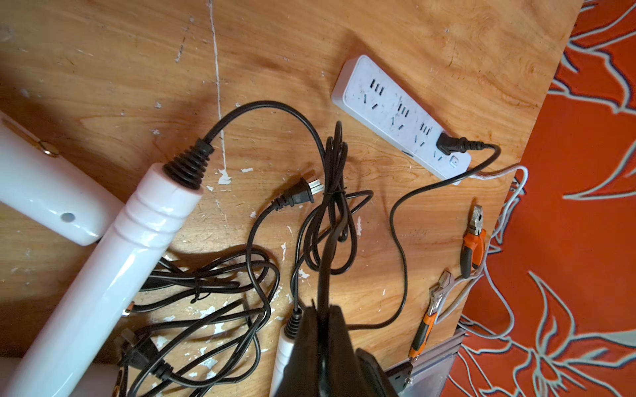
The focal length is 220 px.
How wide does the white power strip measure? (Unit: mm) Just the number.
51
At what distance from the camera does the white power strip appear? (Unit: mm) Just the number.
210
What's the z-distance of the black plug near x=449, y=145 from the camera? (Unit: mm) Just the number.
264
